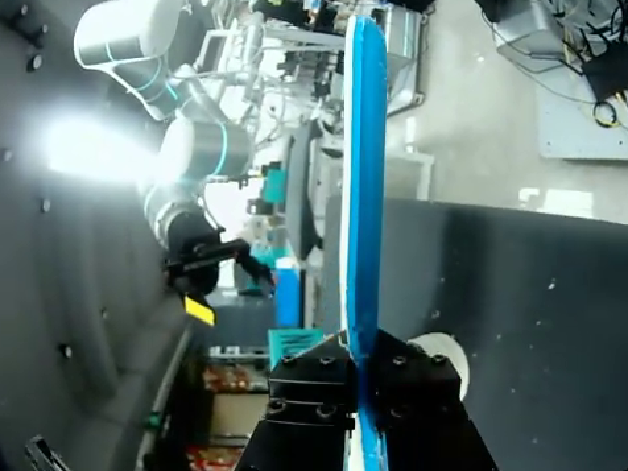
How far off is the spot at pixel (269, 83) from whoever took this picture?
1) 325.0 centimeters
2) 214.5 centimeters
1) 325.0 centimeters
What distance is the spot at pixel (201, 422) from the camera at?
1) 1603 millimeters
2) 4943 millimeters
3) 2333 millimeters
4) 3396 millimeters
4) 3396 millimeters
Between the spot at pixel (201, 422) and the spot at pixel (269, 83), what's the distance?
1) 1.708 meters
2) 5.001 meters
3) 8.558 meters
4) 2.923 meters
2) 5.001 meters
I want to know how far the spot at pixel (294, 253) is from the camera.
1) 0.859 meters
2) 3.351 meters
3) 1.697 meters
3) 1.697 meters
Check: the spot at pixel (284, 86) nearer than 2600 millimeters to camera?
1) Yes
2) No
2) No
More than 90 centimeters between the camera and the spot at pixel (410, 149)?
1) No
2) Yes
2) Yes
